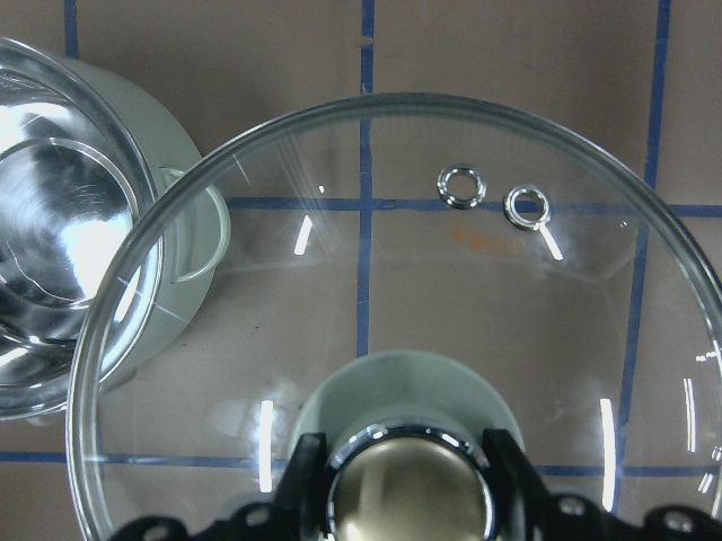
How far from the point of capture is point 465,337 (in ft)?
1.497

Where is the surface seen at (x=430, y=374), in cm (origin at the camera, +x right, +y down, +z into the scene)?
(2.0, 3.2, 15.9)

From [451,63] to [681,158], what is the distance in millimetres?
206

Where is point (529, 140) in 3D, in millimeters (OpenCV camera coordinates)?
(62, -49, 197)

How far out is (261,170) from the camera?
431 millimetres

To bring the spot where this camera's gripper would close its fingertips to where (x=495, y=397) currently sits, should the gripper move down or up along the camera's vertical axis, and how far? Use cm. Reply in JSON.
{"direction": "up", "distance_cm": 2.0}

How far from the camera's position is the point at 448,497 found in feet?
0.417

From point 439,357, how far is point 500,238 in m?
0.290

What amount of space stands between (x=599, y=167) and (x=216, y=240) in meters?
0.248

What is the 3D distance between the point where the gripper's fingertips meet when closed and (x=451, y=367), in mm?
32

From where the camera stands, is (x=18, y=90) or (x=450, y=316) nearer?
(x=18, y=90)

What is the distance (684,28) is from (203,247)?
0.411 meters

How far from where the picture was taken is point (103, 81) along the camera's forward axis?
0.346 m

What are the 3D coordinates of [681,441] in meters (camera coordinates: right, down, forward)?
(0.285, 0.153, 0.467)

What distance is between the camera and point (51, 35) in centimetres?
42.6

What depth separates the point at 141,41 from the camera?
426 millimetres

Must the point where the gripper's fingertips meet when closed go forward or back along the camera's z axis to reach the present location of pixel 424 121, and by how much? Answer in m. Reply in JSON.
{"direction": "forward", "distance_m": 0.042}

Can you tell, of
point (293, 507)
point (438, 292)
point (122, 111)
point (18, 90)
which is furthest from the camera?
point (438, 292)

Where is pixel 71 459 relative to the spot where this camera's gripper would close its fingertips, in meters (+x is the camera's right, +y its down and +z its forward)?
(-0.121, 0.013, 0.035)

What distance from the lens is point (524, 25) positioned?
419 millimetres

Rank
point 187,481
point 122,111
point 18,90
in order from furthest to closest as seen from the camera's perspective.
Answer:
point 187,481
point 18,90
point 122,111

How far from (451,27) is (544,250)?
0.640 feet

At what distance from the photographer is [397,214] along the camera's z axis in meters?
0.444

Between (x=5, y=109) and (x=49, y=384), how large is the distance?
0.202 m

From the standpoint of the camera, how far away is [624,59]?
1.383 feet

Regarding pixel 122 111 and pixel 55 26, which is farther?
pixel 55 26

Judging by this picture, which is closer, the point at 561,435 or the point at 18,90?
the point at 18,90
